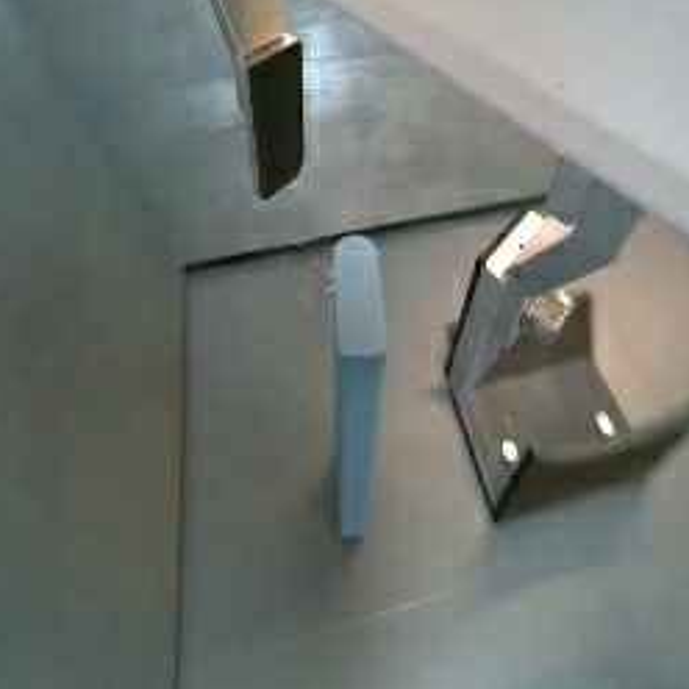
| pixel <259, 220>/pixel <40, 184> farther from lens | pixel <259, 220> |
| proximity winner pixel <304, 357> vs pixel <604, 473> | pixel <604, 473> |
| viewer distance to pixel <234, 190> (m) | 0.39 |
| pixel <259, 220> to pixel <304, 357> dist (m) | 0.11 |
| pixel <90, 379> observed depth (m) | 0.27 |
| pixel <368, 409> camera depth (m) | 0.19 |
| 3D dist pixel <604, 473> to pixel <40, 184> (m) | 0.41 |
